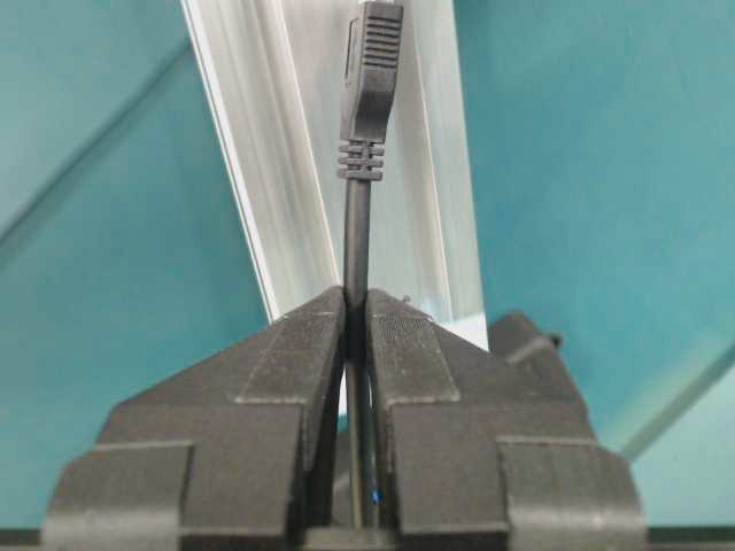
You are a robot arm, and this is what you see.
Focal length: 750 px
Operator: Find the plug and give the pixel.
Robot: column 373, row 69
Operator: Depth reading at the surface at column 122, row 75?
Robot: 18.5 cm.
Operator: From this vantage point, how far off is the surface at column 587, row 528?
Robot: 6.7 cm.
